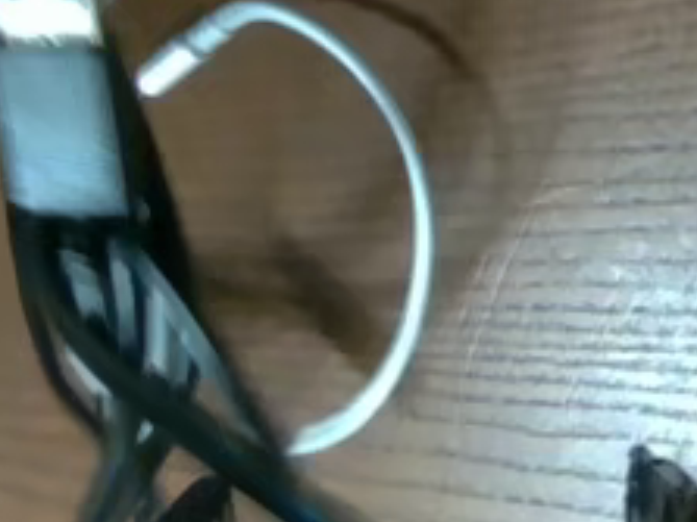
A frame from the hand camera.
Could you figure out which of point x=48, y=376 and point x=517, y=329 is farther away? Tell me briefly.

That's point x=48, y=376.

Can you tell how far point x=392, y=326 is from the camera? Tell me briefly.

22.0 cm or so.

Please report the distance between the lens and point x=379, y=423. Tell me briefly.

Roughly 23.1 cm.

